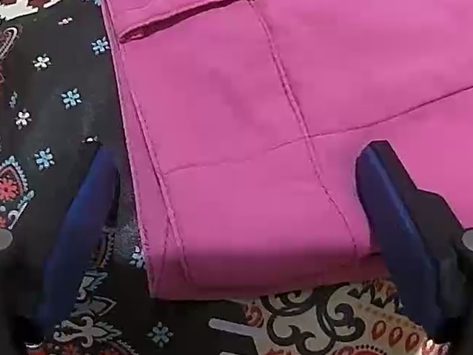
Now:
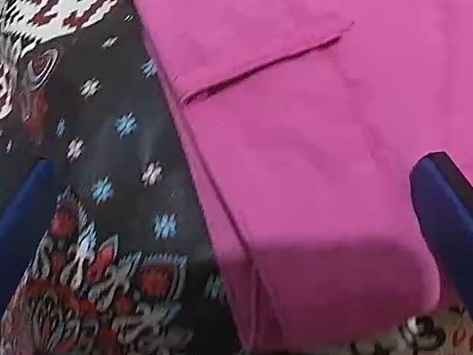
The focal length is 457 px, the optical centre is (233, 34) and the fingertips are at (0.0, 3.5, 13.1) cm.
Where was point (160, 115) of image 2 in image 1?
[102, 89]
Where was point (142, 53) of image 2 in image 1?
[98, 30]
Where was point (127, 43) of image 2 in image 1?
[81, 22]
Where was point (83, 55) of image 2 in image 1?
[39, 31]
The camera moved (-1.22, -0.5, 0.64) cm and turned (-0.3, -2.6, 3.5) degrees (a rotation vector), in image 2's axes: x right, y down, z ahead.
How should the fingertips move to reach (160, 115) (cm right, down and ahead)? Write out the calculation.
In image 1: (102, 89)
Lens distortion: too large to triangulate
Depth: about 13.9 cm
Right of the camera = (x - centre x) * depth / focal length = (160 - 233) * 13.9 / 457 = -2.2 cm
Down from the camera = (y - centre y) * depth / focal length = (115 - 34) * 13.9 / 457 = 2.5 cm
From the fingertips = (right, down, depth) - fingertips = (-2.2, 2.5, 13.9) - (0.0, 3.5, 13.1) = (-2.2, -1.0, 0.8) cm
Between the fingers? maybe
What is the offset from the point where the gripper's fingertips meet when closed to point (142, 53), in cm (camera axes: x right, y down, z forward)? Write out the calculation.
In image 1: (98, 30)
Lens distortion: too large to triangulate
Depth: about 15.4 cm
Right of the camera = (x - centre x) * depth / focal length = (142 - 233) * 15.4 / 457 = -3.1 cm
Down from the camera = (y - centre y) * depth / focal length = (53 - 34) * 15.4 / 457 = 0.6 cm
From the fingertips = (right, down, depth) - fingertips = (-3.1, 0.6, 15.4) - (0.0, 3.5, 13.1) = (-3.1, -2.9, 2.3) cm
Between the fingers? no
